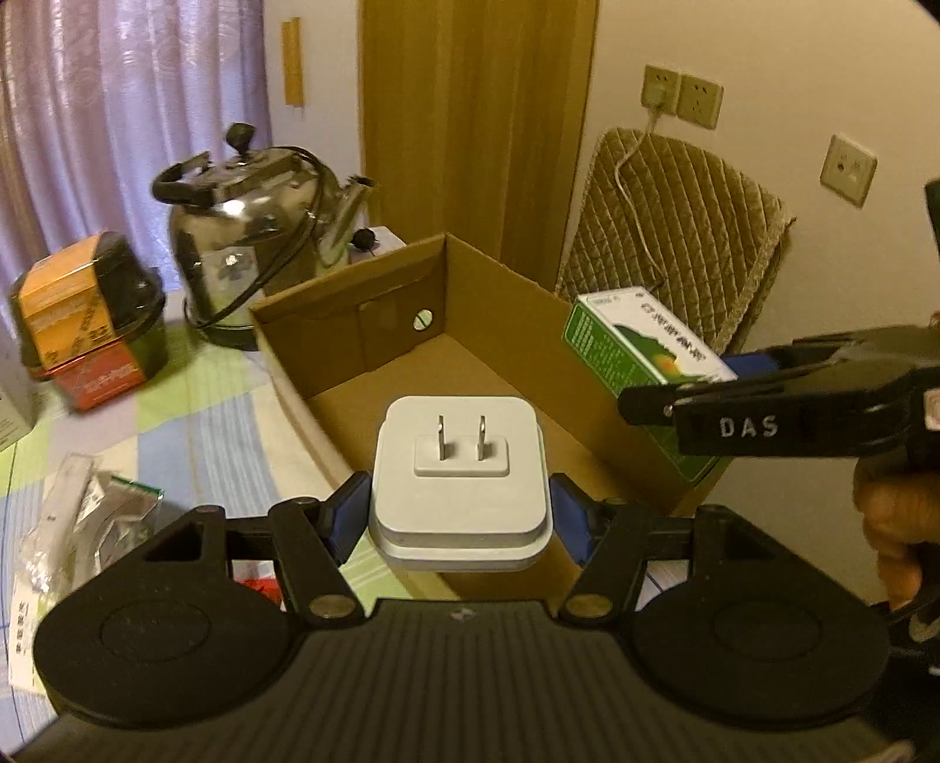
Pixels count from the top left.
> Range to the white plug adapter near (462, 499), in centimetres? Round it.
13cm
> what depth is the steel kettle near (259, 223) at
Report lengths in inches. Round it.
16in
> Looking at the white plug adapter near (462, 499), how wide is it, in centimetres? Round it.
6cm
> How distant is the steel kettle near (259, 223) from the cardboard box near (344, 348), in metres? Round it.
0.16m
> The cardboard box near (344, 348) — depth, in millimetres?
416mm
